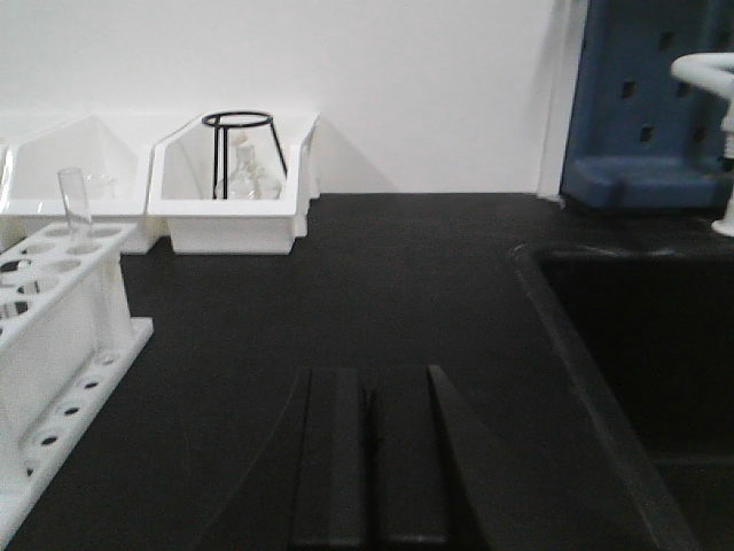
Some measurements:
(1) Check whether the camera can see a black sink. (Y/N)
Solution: Y
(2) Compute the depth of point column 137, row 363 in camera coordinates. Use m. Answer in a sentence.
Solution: I'd say 0.449m.
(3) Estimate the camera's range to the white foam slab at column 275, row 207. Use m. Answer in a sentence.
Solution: The camera can't see the white foam slab from here.
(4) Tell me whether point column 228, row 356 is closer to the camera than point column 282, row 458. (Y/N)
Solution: N
